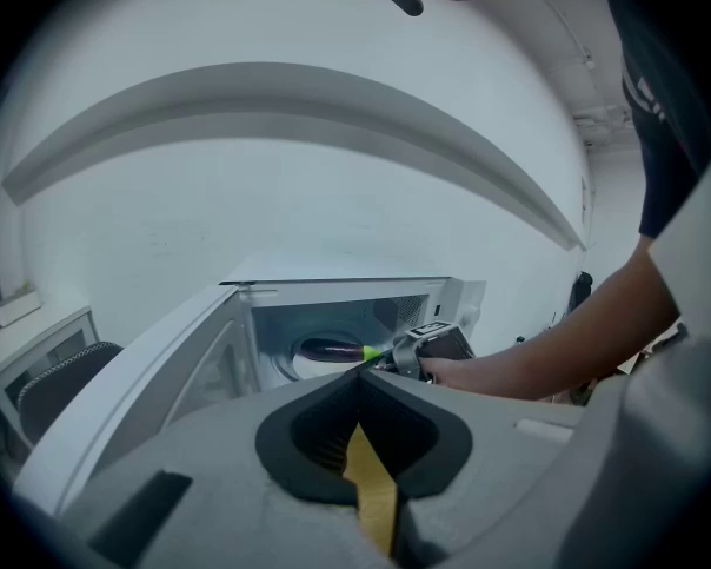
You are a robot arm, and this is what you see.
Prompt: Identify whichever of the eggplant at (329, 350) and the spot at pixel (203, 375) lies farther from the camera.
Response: My answer is the eggplant at (329, 350).

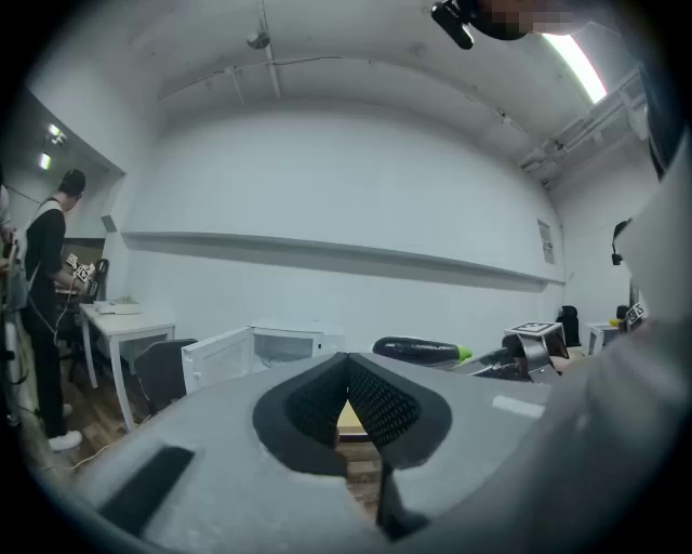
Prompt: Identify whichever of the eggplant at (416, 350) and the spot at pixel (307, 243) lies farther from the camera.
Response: My answer is the spot at pixel (307, 243).

